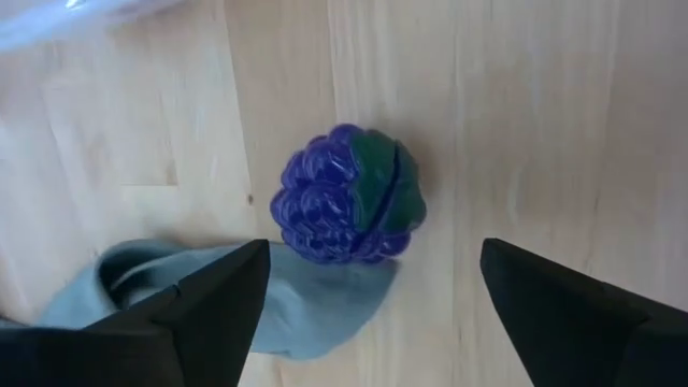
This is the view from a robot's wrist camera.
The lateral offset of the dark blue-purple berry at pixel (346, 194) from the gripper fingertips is 1 cm left.
